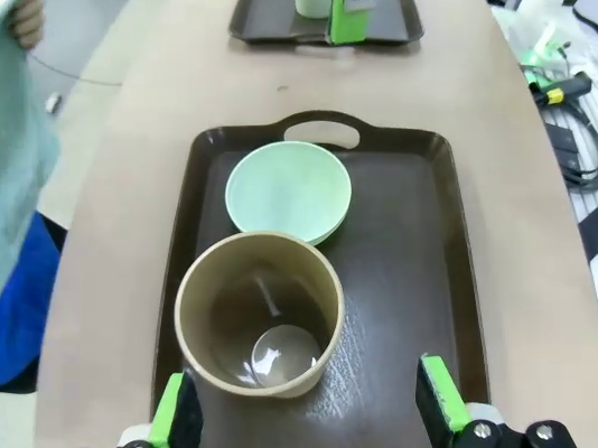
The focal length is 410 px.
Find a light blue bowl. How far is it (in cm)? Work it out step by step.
Location: (289, 188)
Edge pixels: (229, 178), (350, 201)
Span in pixels = √((350 - 229)² + (201 - 178)²) = 123 px
Physical span ≈ 11.5 cm
Depth = focal length · physical span / span in pixels = 410 · 11.5 / 123 = 38.3 cm
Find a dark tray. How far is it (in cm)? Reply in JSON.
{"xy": [346, 440], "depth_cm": 32.0}
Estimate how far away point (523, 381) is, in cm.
35.1
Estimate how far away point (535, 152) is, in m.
0.475
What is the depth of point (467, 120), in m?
0.491
